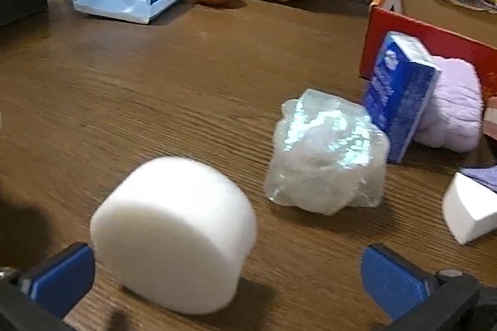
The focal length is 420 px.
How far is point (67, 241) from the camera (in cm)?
19.1
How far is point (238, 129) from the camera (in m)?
0.29
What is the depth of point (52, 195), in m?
0.21
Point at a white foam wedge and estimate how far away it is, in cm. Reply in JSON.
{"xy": [473, 207], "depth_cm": 20.7}
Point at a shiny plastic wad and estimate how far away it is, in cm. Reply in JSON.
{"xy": [322, 157], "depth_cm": 19.4}
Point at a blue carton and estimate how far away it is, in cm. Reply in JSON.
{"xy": [397, 97], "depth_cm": 24.3}
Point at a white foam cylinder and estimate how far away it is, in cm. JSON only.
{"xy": [175, 233], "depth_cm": 13.8}
